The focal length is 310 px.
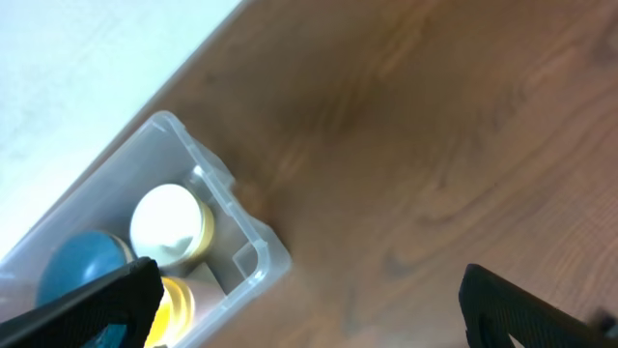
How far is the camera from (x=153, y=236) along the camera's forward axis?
481 mm

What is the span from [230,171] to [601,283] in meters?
0.518

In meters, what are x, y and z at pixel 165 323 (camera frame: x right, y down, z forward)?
(-0.162, 0.173, 0.358)

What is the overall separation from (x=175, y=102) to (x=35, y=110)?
0.743 feet

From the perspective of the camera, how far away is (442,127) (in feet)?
1.489

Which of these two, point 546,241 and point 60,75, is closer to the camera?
point 546,241

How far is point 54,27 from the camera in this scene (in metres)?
0.445

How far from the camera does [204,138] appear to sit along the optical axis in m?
0.589

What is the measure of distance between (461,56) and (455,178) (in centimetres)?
19.6

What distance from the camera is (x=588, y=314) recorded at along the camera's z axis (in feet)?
1.115

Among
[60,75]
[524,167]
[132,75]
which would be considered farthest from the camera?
[132,75]

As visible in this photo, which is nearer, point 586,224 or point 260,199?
point 586,224

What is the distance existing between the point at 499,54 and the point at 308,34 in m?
0.320

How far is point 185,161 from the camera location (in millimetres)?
518

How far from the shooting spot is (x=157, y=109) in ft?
2.142

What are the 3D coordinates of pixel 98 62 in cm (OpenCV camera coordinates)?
(-34.1, -18.2, 51.1)

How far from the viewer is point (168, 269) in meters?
0.465

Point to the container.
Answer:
(257, 256)
